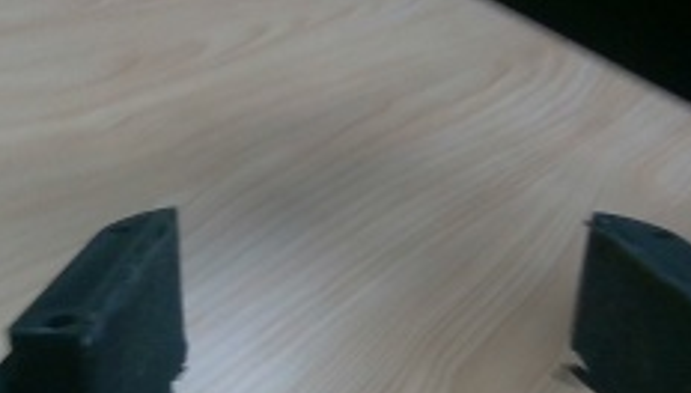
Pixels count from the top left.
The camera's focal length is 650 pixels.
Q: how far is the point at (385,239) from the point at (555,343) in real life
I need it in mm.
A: ~75 millimeters
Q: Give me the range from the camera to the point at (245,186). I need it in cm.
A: ~26.2 centimeters
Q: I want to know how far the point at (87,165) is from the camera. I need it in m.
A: ~0.247 meters
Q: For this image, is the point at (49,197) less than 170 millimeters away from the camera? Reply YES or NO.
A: NO
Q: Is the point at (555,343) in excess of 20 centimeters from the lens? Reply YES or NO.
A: YES
